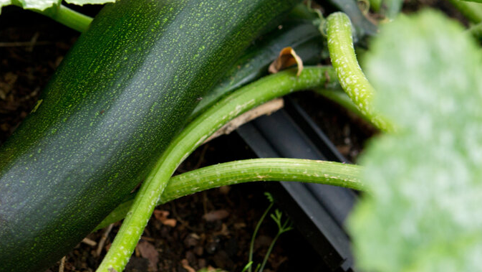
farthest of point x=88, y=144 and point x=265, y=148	point x=265, y=148
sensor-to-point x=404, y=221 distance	27 cm
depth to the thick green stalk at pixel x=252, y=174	43 cm
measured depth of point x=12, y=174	39 cm
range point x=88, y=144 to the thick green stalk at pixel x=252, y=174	10 cm
